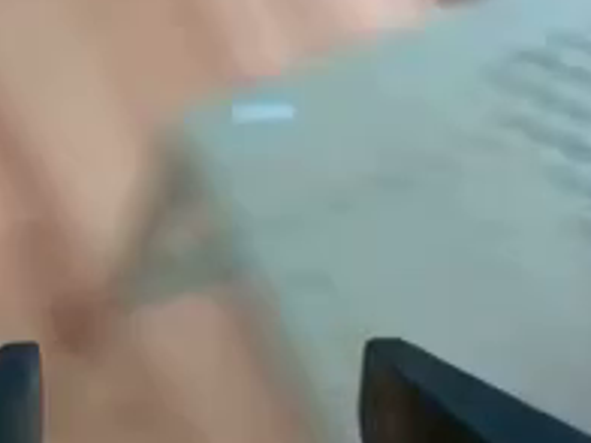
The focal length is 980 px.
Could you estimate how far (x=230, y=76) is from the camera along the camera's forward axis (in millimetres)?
420

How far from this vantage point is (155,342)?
372mm

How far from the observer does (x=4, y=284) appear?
359 mm

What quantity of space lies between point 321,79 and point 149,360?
146 millimetres

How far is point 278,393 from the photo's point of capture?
15.00 inches

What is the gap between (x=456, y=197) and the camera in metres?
0.273

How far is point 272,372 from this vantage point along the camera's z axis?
15.08 inches

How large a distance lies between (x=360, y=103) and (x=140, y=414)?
15.4 cm

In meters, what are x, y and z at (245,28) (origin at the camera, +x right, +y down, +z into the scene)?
(-0.023, -0.084, 0.430)

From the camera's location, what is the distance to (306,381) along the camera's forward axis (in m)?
0.244

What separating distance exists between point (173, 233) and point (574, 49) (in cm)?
16.3

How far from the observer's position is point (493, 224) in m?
0.274

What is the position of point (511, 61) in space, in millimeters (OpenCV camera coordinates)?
(59, -46, 294)

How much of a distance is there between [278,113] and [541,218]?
0.252ft

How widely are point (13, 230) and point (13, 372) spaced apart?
28.4 centimetres

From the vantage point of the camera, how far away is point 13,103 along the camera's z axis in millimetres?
383

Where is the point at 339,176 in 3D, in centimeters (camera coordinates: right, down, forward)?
(1.0, -1.2, 26.4)

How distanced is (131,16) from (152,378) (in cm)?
15.4
